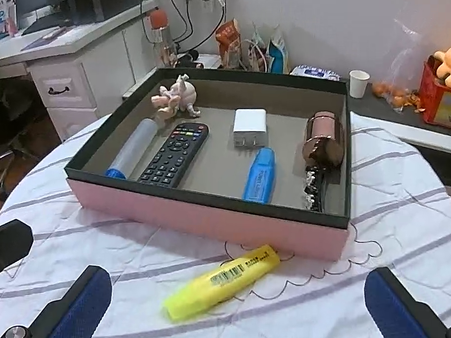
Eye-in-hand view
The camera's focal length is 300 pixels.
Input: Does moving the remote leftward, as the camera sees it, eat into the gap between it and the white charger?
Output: No.
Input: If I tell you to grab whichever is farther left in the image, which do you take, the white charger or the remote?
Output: The remote.
